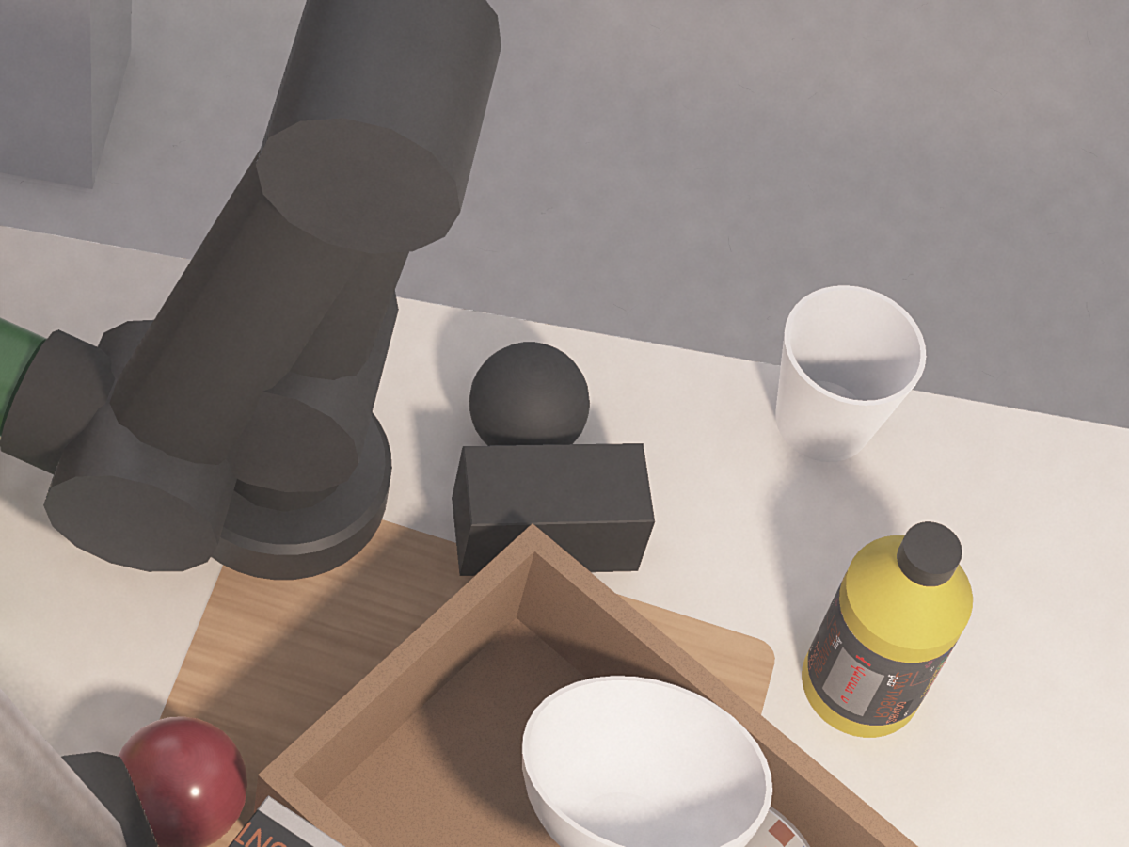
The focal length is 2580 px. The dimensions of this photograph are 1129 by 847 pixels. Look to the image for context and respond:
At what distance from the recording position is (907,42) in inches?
116.12

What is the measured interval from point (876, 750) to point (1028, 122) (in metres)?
1.660

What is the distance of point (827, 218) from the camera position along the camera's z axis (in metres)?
2.792

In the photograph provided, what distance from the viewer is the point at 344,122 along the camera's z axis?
1064 mm

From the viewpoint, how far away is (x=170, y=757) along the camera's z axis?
1240 millimetres

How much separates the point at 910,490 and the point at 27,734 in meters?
0.637

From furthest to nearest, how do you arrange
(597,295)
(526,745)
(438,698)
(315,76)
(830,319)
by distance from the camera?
(597,295)
(830,319)
(438,698)
(526,745)
(315,76)

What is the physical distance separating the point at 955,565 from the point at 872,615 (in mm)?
52

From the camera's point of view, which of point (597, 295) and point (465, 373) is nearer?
point (465, 373)

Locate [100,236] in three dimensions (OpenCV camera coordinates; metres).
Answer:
(-0.476, -0.191, 2.640)

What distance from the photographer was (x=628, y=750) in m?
1.290

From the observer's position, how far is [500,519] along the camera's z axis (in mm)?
1352

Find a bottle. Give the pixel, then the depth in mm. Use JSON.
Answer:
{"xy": [888, 631], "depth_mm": 1290}

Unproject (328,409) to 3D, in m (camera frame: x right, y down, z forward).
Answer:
(-0.114, -0.007, 1.249)

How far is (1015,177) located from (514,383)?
158.6 cm

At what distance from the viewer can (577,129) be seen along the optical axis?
9.216ft

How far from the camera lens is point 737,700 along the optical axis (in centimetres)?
129.1

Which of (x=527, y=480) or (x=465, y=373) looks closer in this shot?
(x=527, y=480)
